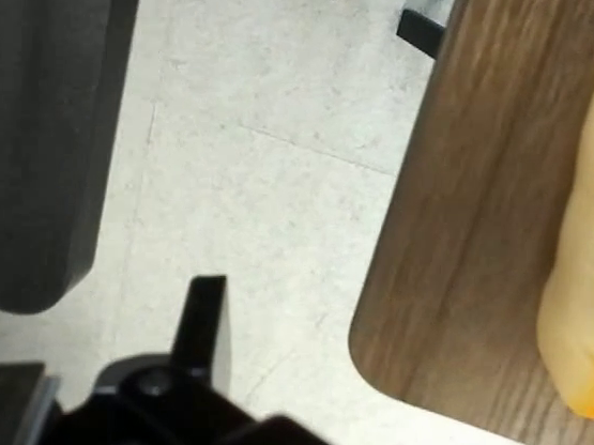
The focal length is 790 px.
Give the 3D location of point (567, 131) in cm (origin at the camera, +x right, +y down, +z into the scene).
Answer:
(6.2, -2.1, 18.0)

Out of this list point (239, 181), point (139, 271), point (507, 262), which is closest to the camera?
point (507, 262)

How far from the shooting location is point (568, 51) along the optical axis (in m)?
0.17

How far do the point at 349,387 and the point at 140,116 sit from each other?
44.4 cm

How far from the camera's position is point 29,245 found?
205mm

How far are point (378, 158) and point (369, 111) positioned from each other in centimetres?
5.7

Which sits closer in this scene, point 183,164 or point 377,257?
point 377,257

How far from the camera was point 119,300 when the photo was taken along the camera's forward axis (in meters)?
1.08

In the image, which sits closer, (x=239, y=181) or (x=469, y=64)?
(x=469, y=64)

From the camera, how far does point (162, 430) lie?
0.10m

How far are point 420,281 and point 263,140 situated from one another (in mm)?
759

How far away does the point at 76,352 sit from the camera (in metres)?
1.13

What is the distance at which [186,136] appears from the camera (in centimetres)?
97.5

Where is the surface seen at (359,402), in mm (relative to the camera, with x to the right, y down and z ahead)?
(82, 239, 1043)

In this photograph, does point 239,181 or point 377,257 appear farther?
point 239,181

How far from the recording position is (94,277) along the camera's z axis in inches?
42.52

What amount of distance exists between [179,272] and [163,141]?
17.8 cm

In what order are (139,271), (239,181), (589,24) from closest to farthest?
(589,24) → (239,181) → (139,271)

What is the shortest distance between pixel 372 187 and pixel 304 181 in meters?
0.09

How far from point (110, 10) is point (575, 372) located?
134mm

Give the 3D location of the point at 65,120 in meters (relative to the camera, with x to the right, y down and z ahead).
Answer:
(-0.055, -0.025, 0.189)

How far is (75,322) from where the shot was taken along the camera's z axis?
1113 mm

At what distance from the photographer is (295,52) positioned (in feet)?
2.96
